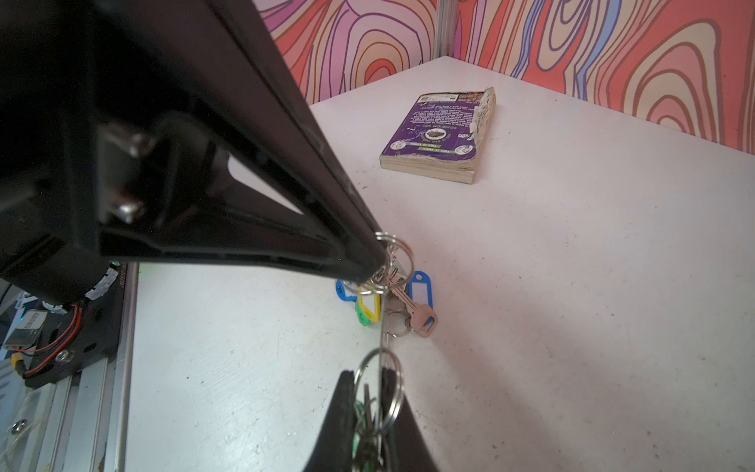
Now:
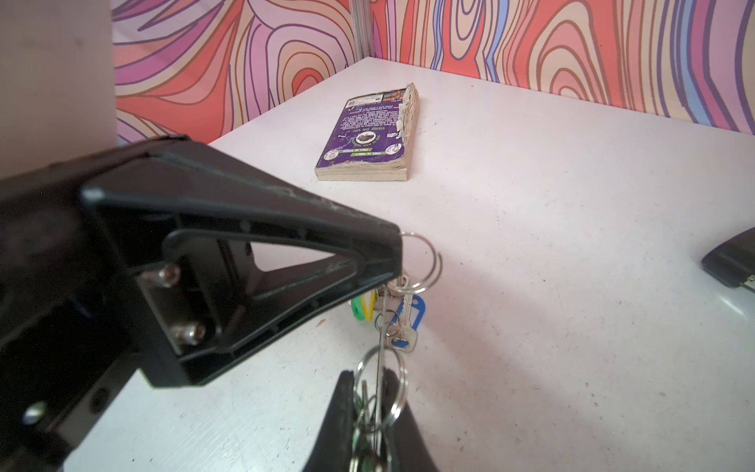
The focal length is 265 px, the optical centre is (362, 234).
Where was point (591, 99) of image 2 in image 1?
[697, 134]
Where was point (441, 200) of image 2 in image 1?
[506, 210]
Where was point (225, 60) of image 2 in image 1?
[309, 41]
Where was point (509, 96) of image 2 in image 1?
[598, 117]
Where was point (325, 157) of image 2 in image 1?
[391, 146]
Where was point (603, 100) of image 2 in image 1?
[713, 138]
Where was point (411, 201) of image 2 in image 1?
[473, 205]
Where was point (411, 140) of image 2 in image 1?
[483, 144]
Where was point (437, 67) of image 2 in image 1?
[518, 76]
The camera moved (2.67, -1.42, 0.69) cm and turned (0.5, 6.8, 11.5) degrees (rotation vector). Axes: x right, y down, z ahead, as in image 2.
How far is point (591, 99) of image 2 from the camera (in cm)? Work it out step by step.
Same point in image 1: (697, 134)
Lens distortion: small, but non-square pixels can throw off triangulation
Depth ≈ 42.3 cm
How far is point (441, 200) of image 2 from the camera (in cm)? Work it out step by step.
Same point in image 1: (506, 210)
Lens distortion: small
With the camera's turn undone = (506, 210) rotated by (-0.5, -6.8, -11.5) degrees = (461, 190)
Disparity in x = 461 − 441 = 20 px
Pixels from centre = 461 − 362 = 99 px
Depth = (focal length × move right − pixels from centre × move ahead) / disparity = (265 × 2.67 − 99 × 0.69) / 20 = (707.55 − 68.31) / 20 = 639.24 / 20 = 32.0 cm
